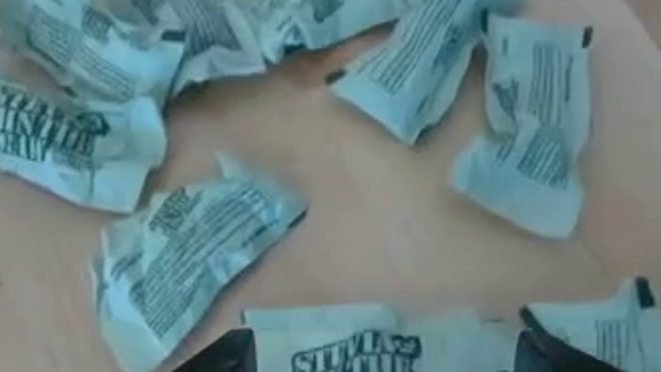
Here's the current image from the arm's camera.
### distance from camera to the spot at (161, 198)? No need to be exact. Write numbers in words.
Fifteen centimetres.

### Need depth of the spot at (113, 244) from the camera. No need to be exact. Write numbers in words.
Fifteen centimetres.

### Where along the depth axis is the spot at (607, 248), counting from the camera? No need to be exact. Write numbers in words.
Fifteen centimetres.

### the depth at the spot at (69, 242)? No need to be exact. Write numbers in words.
Sixteen centimetres.

### Estimate how far from the lens the spot at (525, 155) is. No need to be exact. Write numbers in words.
Fifteen centimetres.

### Depth to the spot at (378, 167), please. No need to be exact. Write numbers in words.
Sixteen centimetres.

### How far away does the spot at (326, 318) sit from the point where this was shot? No need to be exact. Write numbers in words.
Fifteen centimetres.

